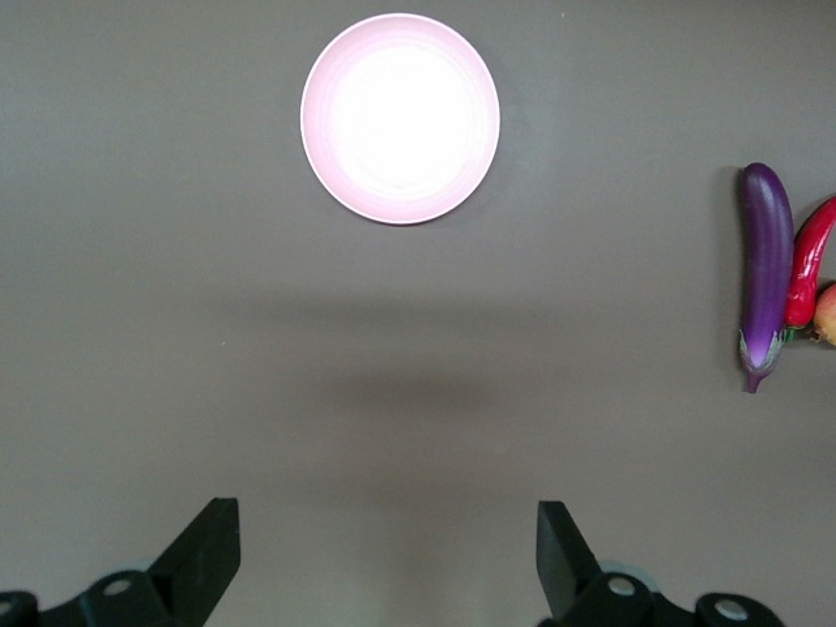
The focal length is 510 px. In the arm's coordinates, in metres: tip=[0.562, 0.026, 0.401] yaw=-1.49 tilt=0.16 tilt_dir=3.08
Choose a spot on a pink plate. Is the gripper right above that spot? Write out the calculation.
Pink plate: pixel (399, 98)
Going straight down, the gripper lands at: (421, 285)
Offset right in the picture: about -0.019 m
Offset up in the picture: about 0.191 m
Picture right, in the arm's axes = (cos(yaw), sin(yaw)) = (cos(-1.49), sin(-1.49)) = (0.081, -0.997)
Picture up, in the arm's axes = (-sin(yaw), cos(yaw)) = (0.997, 0.081)
Move = offset right * picture right + offset up * picture up = -0.019 * (0.081, -0.997) + 0.191 * (0.997, 0.081) = (0.189, 0.034) m
Goal = tip + move = (0.562, 0.026) + (0.189, 0.034) = (0.751, 0.060) m
Length of the move = sqrt(0.189^2 + 0.034^2) = 0.192 m
Lined up (within 0.02 m)? 0.192 >= 0.02, so no
